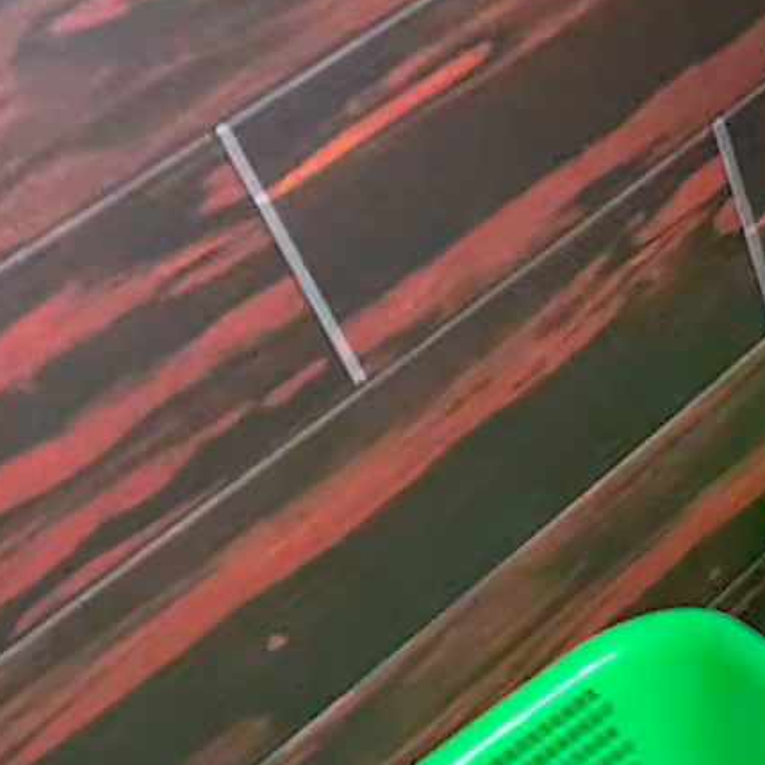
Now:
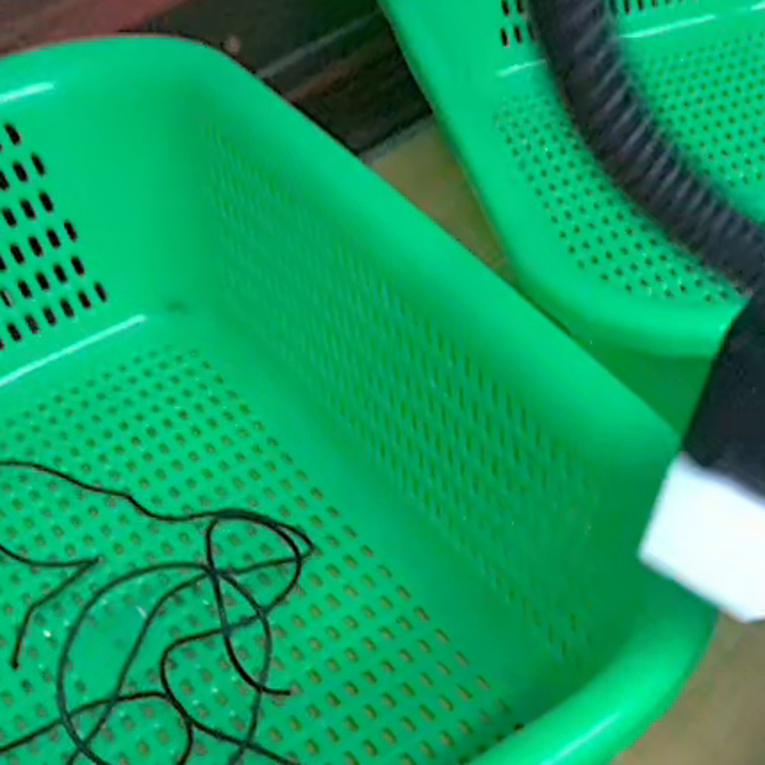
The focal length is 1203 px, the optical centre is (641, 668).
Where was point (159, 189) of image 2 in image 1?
[689, 710]
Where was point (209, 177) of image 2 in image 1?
[730, 704]
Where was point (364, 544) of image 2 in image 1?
out of view
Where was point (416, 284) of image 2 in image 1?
out of view
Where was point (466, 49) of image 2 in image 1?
out of view
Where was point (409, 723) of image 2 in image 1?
out of view
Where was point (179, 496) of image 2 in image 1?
out of view
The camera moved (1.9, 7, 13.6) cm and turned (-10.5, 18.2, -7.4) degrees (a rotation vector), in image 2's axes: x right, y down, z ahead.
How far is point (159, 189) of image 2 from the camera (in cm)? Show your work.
Same point in image 1: (689, 710)
Lens distortion: small, but non-square pixels can throw off triangulation
Depth: about 45.8 cm
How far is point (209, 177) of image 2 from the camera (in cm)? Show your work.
Same point in image 1: (730, 704)
Lens distortion: small, but non-square pixels can throw off triangulation
Depth: about 43.7 cm
